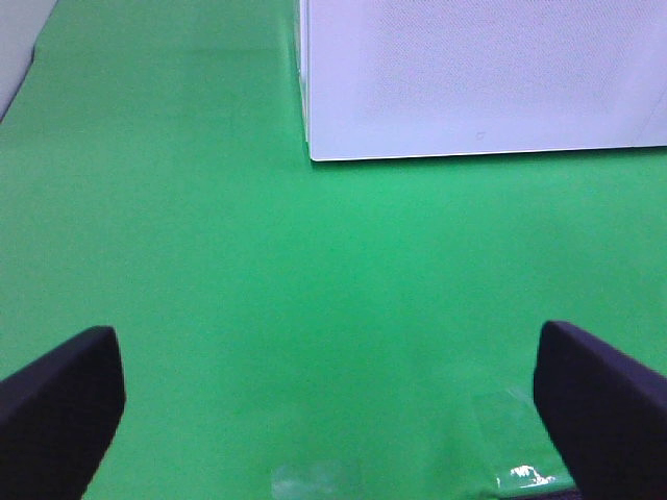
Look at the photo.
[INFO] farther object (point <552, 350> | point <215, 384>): point <215, 384>
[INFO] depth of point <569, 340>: 4.2 inches
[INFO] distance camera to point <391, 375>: 15.3 inches
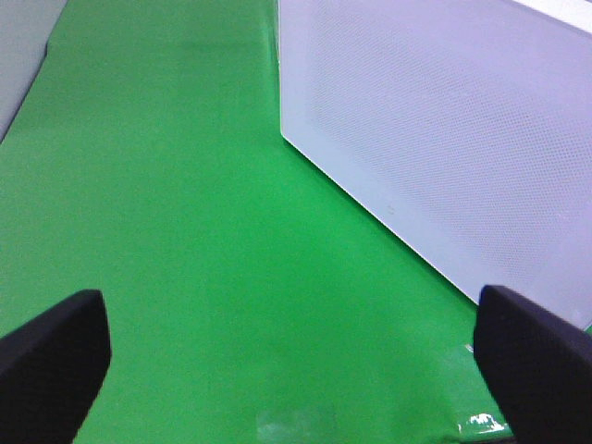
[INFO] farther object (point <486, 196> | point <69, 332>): point <486, 196>
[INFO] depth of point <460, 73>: 11.8 inches
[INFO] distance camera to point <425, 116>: 13.5 inches
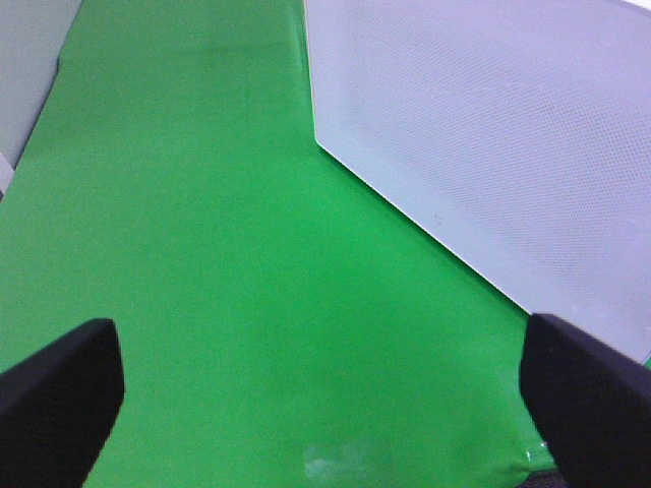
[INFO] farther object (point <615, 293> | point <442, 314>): point <442, 314>
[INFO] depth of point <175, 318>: 17.0 inches
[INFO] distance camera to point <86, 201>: 21.2 inches
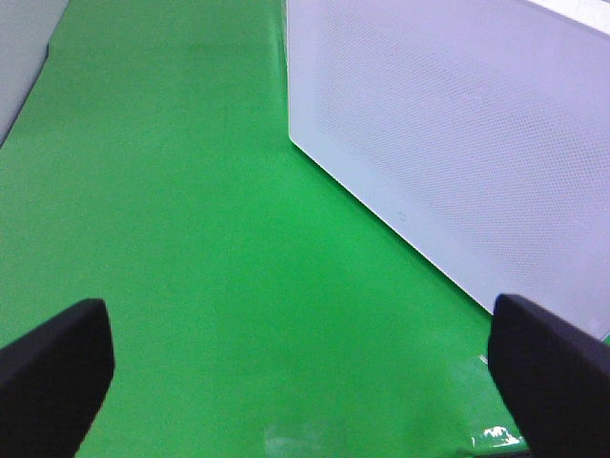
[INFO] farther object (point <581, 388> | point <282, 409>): point <282, 409>
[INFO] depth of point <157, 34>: 29.3 inches
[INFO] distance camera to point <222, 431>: 13.4 inches
